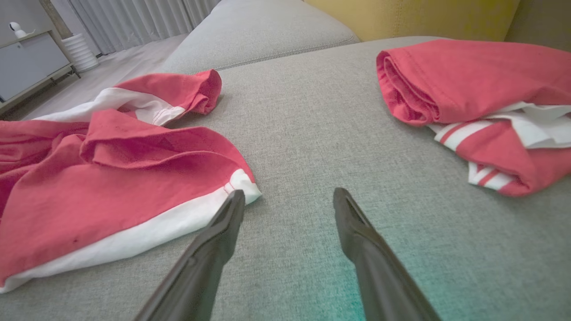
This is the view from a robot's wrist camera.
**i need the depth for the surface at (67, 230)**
0.133 m

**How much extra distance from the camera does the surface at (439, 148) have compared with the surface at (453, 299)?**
0.056 m

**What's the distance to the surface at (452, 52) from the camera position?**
0.175 m

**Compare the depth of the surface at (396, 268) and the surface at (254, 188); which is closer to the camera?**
The surface at (396, 268)

